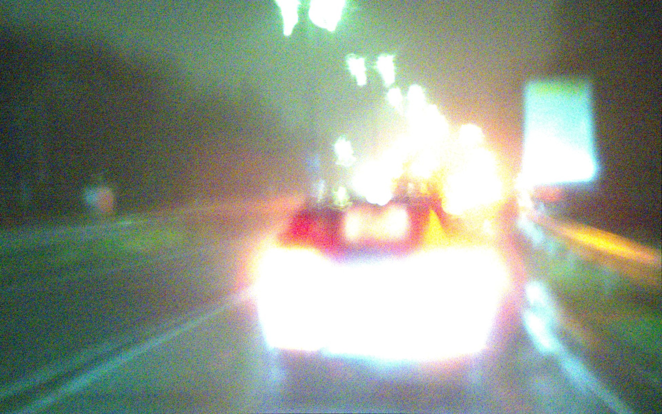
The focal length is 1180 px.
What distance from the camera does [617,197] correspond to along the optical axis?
39.6 meters

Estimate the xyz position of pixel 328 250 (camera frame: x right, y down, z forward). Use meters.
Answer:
(0.00, 0.32, 8.06)

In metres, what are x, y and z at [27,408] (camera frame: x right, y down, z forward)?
(-2.16, 1.47, 8.48)

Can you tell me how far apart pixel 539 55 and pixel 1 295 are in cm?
2645

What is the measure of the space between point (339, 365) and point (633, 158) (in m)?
33.1

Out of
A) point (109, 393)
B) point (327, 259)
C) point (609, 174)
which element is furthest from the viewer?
point (609, 174)

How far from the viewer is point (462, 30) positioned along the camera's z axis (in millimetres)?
40027

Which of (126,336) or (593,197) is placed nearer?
(126,336)

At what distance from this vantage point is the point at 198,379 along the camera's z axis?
9567mm

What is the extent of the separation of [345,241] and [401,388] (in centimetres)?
106

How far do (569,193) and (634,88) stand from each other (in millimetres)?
4055

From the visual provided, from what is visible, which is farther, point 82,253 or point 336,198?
point 82,253

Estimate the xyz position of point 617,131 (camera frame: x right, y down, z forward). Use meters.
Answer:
(9.65, -2.37, 39.50)

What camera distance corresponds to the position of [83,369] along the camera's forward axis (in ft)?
33.3

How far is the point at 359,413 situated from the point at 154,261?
1856 centimetres

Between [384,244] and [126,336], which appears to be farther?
[126,336]

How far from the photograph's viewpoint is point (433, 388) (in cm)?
791

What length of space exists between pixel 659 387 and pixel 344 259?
2.83 meters

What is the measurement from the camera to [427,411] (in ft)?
26.0

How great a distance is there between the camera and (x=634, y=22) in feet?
128

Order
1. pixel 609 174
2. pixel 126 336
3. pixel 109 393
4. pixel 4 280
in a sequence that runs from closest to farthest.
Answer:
pixel 109 393
pixel 126 336
pixel 4 280
pixel 609 174

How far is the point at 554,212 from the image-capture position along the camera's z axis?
3994 cm

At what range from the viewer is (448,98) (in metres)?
40.4
